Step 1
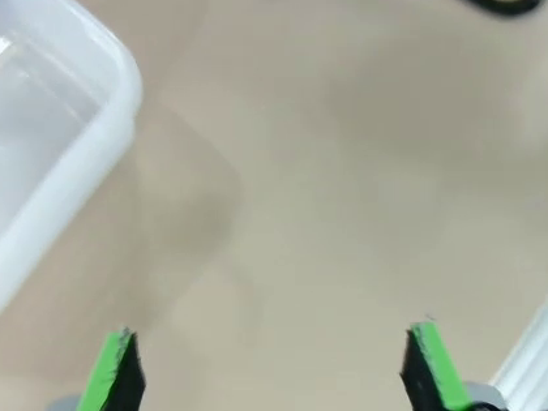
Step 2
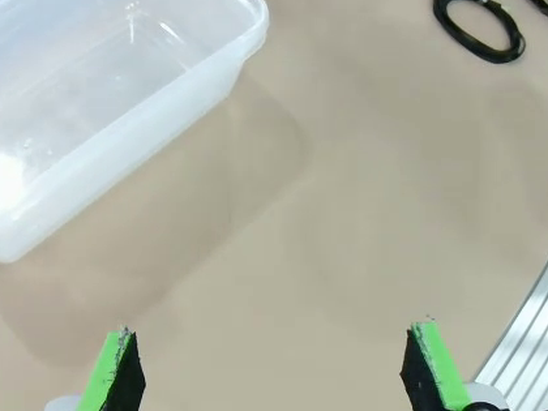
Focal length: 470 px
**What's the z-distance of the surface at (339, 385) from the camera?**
around 39.4 centimetres

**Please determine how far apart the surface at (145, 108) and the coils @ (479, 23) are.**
around 54.8 centimetres

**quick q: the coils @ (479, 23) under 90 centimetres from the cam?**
yes

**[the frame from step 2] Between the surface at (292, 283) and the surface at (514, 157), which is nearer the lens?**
the surface at (292, 283)

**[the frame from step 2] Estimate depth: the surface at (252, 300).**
around 40.8 centimetres

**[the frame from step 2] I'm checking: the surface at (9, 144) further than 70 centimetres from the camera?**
no

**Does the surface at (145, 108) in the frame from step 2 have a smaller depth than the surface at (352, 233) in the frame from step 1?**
yes

